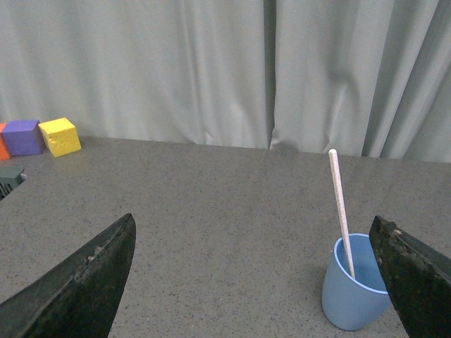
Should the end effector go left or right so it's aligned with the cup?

right

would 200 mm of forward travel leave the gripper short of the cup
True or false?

false

